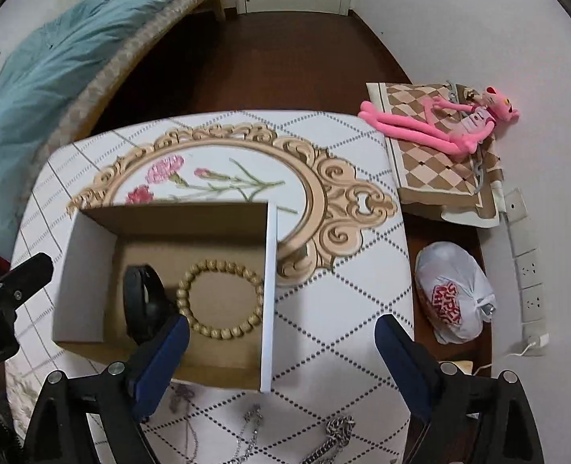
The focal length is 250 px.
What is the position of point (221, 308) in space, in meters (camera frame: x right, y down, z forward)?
(-0.055, 0.065, 0.200)

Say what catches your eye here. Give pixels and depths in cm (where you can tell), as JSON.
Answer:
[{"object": "pink plush toy", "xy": [443, 125], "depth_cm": 60.8}, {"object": "open cardboard box", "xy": [83, 265], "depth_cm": 16.8}, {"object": "black watch", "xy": [143, 297], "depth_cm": 15.4}, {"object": "wooden bead bracelet", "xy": [221, 299]}, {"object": "chunky chain bracelet", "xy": [323, 453]}, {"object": "white plastic bag", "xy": [455, 293], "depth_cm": 47.2}]

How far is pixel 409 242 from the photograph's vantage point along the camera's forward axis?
690mm

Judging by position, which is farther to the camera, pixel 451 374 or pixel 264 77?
pixel 264 77

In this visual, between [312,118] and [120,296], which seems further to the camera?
[312,118]

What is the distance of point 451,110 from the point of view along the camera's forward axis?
0.58 meters

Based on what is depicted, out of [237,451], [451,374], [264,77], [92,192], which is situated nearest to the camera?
[451,374]

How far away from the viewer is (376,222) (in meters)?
0.23

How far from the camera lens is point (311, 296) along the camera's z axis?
0.21 metres

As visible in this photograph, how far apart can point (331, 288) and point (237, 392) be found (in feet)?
0.41

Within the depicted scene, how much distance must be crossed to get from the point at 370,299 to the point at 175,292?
177 mm

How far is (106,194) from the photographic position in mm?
249

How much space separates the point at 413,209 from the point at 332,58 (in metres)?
1.06

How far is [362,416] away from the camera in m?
0.17

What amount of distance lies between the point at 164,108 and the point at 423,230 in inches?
46.09

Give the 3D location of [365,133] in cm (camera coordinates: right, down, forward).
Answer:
(10.0, -12.4, 28.1)

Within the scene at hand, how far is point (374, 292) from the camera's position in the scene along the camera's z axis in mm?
209

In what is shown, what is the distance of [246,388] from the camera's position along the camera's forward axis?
11.8cm
